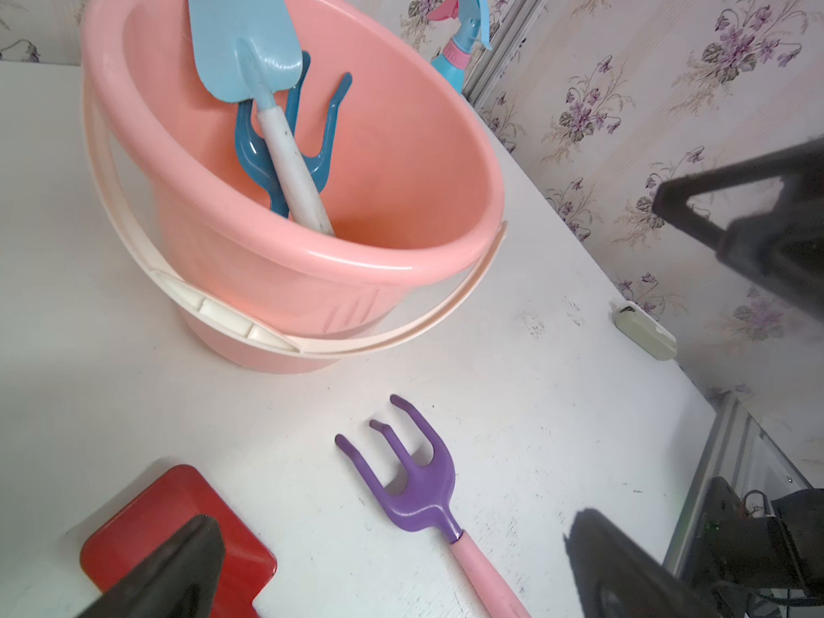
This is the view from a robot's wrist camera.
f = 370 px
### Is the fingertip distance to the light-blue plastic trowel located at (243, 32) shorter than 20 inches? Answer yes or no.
Yes.

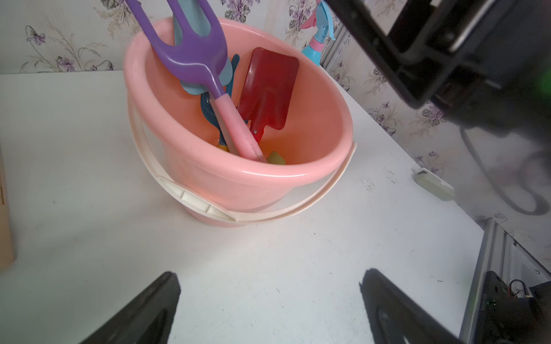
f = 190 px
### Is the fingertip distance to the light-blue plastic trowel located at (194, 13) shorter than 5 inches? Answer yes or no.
No.

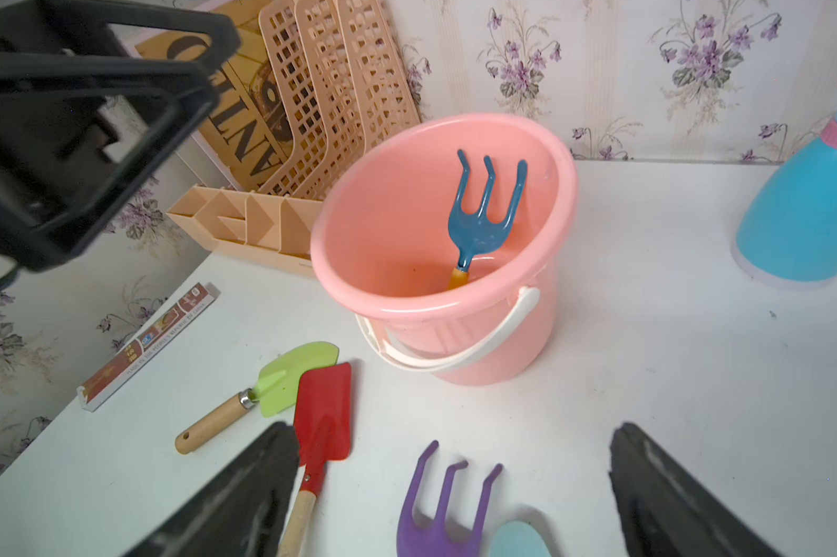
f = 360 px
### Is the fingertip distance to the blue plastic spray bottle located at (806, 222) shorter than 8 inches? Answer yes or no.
No.

